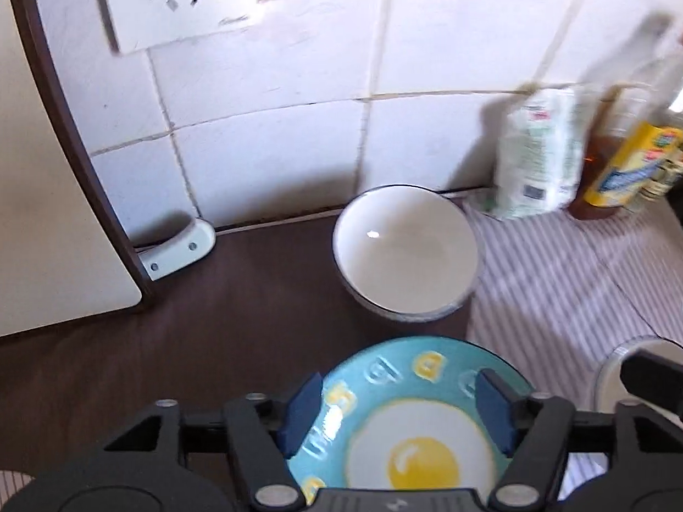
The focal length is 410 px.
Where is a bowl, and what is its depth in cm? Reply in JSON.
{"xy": [405, 252], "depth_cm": 37.7}
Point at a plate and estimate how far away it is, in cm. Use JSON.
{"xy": [417, 437], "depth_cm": 30.7}
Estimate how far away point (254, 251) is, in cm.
39.9
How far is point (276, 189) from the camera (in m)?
0.330
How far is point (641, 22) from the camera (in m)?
0.238
